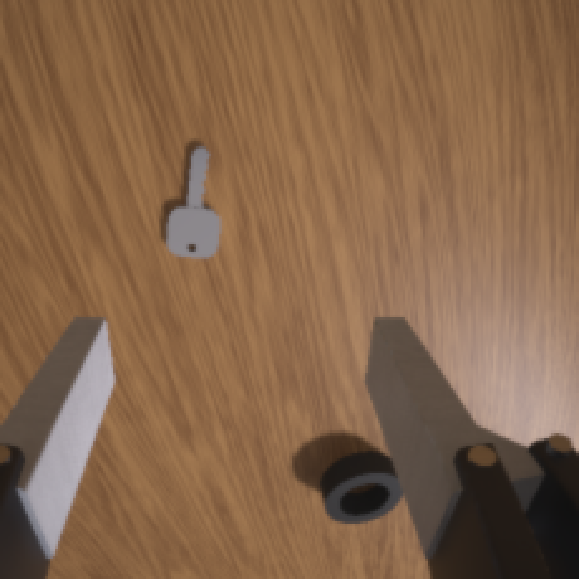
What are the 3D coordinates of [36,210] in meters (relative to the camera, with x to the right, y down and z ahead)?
(-0.115, -0.035, 0.201)

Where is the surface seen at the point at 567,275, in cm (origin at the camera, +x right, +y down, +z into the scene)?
(16.1, -0.5, 25.5)

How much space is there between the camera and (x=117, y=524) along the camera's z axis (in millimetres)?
302

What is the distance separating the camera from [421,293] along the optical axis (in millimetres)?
245

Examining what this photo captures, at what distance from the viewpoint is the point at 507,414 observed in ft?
0.972

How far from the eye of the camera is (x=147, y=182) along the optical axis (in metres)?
0.203

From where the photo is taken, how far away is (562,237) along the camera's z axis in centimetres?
24.3

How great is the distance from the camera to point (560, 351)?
27.9 centimetres

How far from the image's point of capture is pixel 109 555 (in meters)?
0.319

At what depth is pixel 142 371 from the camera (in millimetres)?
246

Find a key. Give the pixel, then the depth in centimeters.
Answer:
(195,217), 20.9 centimeters
